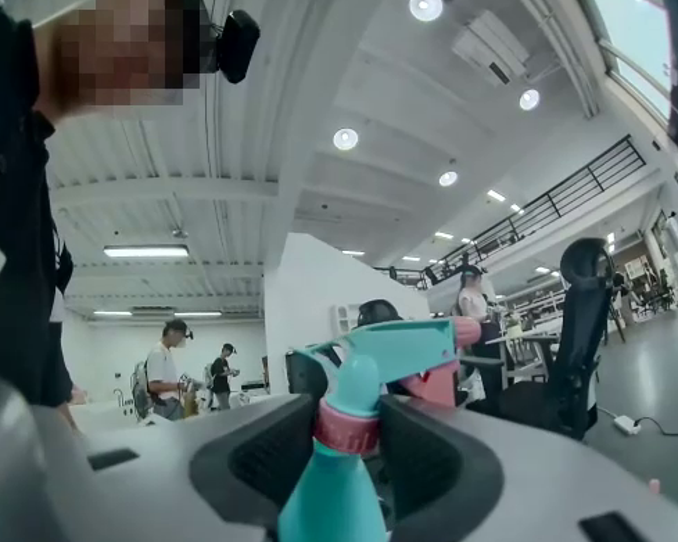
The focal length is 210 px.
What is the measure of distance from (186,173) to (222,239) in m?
1.21

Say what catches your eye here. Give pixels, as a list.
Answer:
- pink collar [345,429]

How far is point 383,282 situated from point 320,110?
417.9 centimetres

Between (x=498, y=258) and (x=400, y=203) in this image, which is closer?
(x=498, y=258)

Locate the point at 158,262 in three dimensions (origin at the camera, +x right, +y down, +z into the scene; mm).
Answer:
(-3129, -208, 3045)

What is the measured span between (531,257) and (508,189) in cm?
247.8

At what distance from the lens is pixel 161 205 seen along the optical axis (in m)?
1.98

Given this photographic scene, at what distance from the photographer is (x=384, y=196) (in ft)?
20.86

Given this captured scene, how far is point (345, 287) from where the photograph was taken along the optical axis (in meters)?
4.41

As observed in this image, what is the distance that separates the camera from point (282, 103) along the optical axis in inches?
53.25

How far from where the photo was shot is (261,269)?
368.9cm

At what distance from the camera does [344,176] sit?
5.49 metres

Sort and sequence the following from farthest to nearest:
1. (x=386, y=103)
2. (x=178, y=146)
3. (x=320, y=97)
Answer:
(x=386, y=103) > (x=178, y=146) > (x=320, y=97)

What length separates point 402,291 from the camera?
206.93 inches

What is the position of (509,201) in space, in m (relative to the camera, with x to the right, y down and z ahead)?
(5.776, -2.505, 5.868)

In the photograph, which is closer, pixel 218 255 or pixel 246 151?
pixel 246 151

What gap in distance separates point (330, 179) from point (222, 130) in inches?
170.00

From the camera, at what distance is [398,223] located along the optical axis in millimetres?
7490
